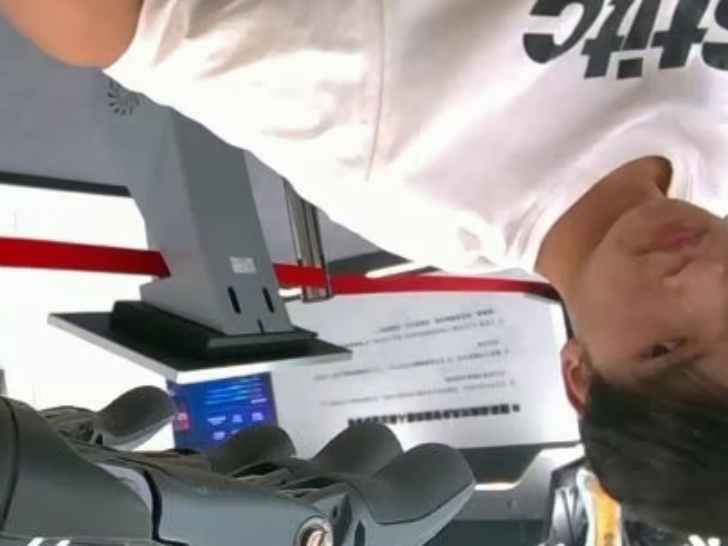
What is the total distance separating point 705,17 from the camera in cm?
67.3

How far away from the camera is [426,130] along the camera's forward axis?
2.078 ft

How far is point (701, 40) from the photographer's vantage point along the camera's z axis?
68.0cm

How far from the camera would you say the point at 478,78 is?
63.4 cm

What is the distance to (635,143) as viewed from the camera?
26.55 inches

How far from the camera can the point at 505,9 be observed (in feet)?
2.05

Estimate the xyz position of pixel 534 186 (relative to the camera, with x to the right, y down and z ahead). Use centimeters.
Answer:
(13.9, -7.3, 67.0)

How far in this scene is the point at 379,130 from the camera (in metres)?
0.63

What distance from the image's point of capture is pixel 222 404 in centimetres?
858.1

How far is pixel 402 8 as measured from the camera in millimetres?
618
